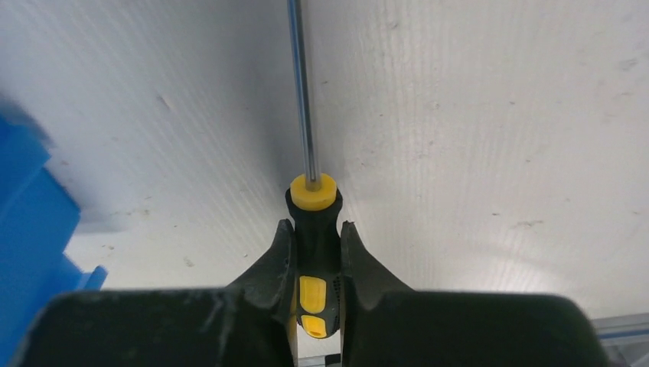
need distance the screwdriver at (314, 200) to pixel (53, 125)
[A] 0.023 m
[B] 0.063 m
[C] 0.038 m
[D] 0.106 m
D

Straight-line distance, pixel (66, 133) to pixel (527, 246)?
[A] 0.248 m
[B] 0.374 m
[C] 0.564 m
A

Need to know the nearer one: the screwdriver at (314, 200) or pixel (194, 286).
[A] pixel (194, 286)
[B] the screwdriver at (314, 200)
B

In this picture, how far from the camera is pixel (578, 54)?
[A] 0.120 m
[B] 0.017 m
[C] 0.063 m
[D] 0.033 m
A

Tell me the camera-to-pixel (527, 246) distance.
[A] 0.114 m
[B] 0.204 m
B

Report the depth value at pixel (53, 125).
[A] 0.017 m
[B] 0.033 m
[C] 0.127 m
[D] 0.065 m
C

